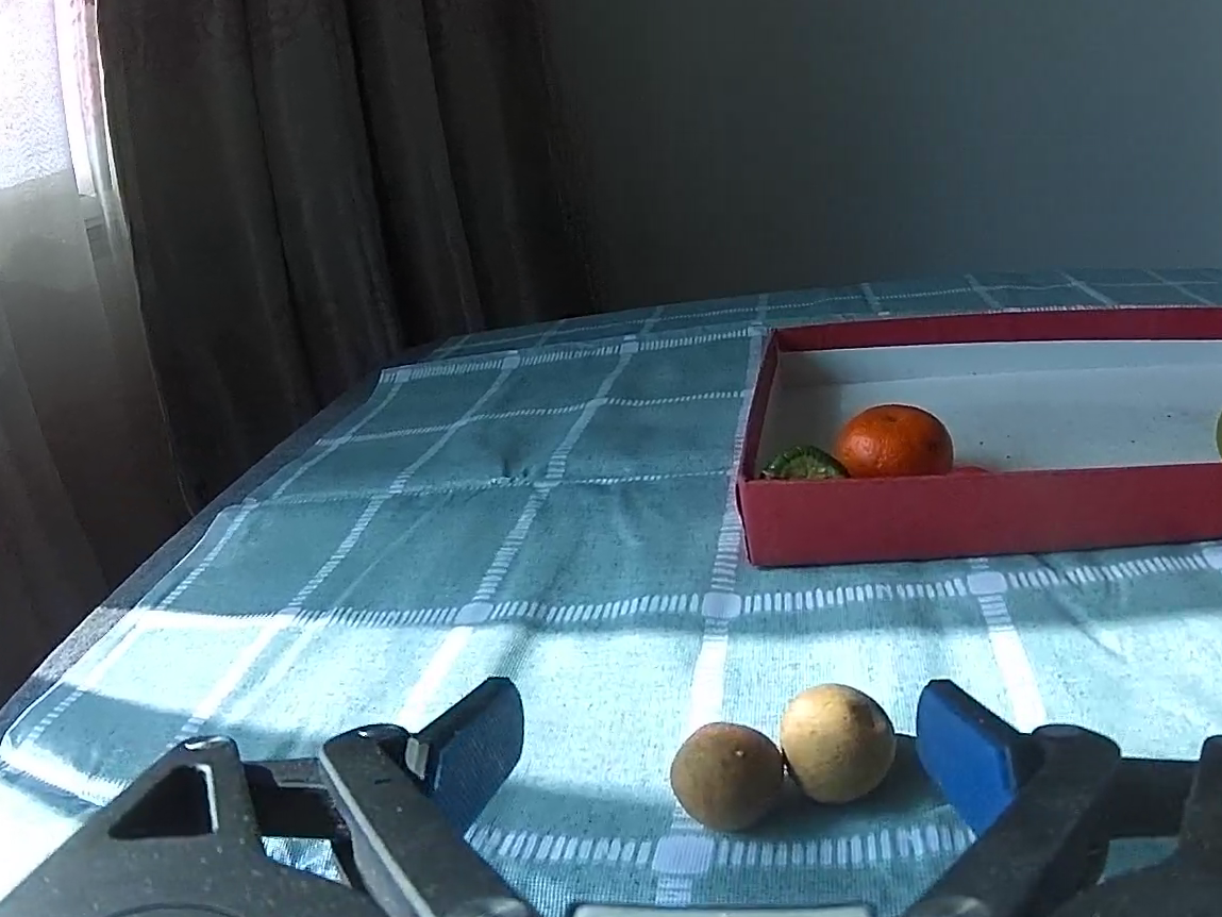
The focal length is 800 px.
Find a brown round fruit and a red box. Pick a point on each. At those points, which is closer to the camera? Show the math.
Brown round fruit: at (727, 770), depth ≈ 16.9 cm
Red box: at (1088, 410), depth ≈ 36.0 cm
Comparison: 16.9 < 36.0
Answer: brown round fruit
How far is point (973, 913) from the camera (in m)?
0.062
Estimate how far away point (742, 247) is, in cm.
126.6
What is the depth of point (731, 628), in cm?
25.2
